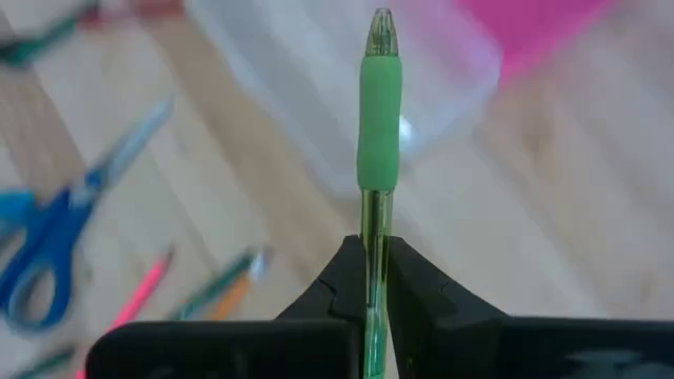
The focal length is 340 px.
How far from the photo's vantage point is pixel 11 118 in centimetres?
25.9

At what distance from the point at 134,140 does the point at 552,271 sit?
0.307 meters

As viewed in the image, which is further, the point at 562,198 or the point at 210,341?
the point at 562,198

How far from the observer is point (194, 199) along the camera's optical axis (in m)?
0.243

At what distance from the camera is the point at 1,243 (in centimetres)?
23.9

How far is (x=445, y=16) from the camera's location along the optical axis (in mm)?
221

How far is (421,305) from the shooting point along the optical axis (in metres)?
0.064

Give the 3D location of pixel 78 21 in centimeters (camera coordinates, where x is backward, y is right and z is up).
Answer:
(-26.8, -20.6, 13.6)

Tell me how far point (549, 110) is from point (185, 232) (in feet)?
0.893

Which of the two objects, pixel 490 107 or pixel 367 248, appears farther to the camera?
pixel 490 107

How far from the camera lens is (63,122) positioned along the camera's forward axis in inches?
10.12

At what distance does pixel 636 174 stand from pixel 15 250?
436 millimetres

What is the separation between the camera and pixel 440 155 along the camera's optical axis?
0.241 meters

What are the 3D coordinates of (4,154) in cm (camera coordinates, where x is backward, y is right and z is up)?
(-25.5, -25.0, 2.9)

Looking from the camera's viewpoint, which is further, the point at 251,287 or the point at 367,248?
the point at 251,287

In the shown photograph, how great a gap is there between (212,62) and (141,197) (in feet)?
0.372

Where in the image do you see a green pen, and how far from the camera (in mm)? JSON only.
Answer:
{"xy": [378, 126], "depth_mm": 91}

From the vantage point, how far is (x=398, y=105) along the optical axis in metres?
0.092
